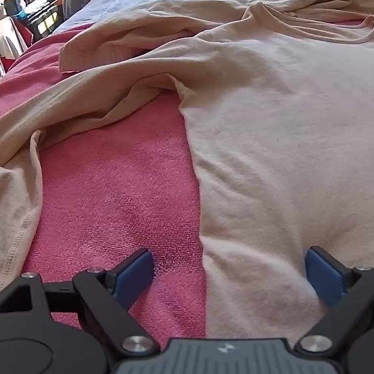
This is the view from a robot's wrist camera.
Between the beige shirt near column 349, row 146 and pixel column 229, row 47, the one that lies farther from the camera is pixel column 229, row 47.
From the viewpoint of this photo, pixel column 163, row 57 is 253 mm away.
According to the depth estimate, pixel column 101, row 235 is 170 mm from the camera.
